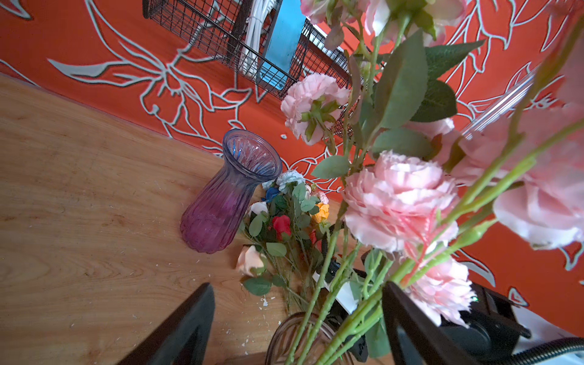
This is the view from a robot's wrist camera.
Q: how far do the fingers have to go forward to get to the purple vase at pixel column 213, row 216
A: Something like 22.0 centimetres.
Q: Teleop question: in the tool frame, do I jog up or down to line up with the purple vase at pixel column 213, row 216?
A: It's down in the gripper's frame.
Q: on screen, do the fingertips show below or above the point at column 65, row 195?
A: The fingertips appear below the point at column 65, row 195 in the photo.
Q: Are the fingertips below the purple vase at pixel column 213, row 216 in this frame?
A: Yes.
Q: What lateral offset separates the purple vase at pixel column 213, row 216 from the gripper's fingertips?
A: Just about 13.6 centimetres left.
